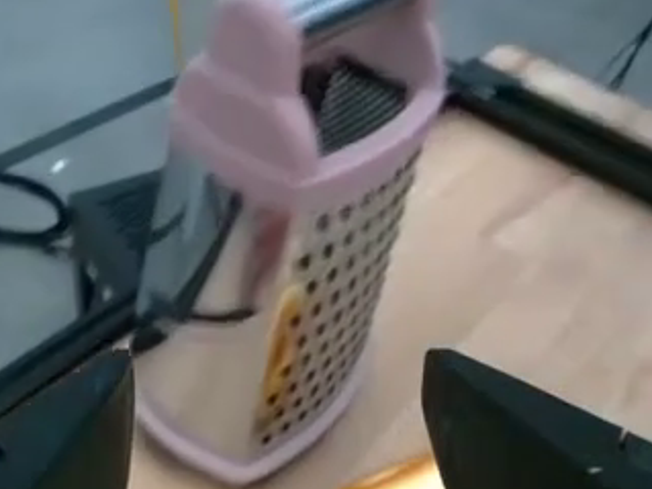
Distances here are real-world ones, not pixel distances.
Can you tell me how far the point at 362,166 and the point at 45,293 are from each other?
1.360 metres

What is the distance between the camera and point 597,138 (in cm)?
68.2

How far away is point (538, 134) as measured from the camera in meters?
0.669

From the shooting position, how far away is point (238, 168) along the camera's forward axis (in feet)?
0.771

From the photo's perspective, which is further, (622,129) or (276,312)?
(622,129)

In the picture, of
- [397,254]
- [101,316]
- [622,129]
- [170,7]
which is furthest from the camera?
[170,7]

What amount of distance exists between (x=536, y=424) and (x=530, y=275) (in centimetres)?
47.5

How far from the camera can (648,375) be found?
0.490 m

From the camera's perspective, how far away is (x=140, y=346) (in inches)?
13.47

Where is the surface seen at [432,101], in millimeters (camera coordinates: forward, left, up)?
(287, -43, 59)

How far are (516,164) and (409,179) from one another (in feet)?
1.191

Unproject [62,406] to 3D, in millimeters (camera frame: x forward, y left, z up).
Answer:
(78, 33, -20)

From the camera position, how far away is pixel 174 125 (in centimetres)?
24.9

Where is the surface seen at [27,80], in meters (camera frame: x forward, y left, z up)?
(2.003, 0.954, 0.527)

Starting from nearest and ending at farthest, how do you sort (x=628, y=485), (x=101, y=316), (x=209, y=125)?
(x=628, y=485), (x=209, y=125), (x=101, y=316)

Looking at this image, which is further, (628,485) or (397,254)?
(397,254)

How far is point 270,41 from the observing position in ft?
0.684

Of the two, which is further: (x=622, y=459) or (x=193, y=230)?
(x=193, y=230)

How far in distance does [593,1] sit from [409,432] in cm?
327.8

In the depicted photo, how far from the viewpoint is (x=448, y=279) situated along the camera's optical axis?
1.693 feet

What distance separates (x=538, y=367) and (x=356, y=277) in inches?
8.57

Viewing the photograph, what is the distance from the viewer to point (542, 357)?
1.576 feet

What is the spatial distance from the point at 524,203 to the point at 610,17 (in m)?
2.893
